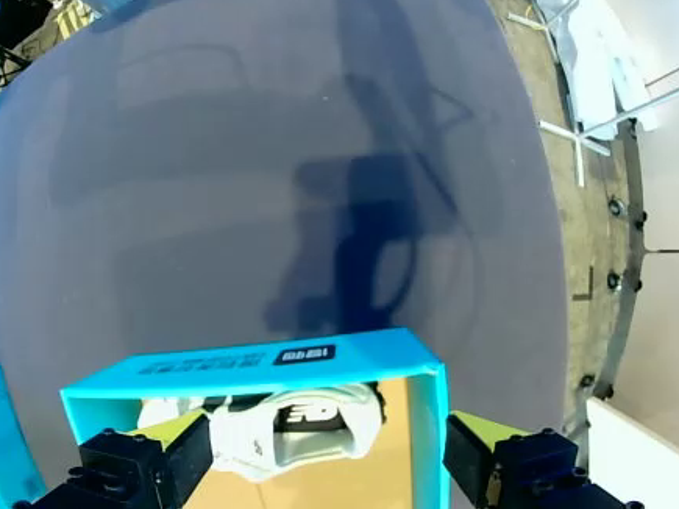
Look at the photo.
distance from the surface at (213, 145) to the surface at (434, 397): 369 mm
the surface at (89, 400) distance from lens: 260 mm
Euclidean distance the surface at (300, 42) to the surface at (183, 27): 201 mm
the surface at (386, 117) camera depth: 377 mm
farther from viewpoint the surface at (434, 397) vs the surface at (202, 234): the surface at (202, 234)
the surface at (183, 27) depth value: 385 mm
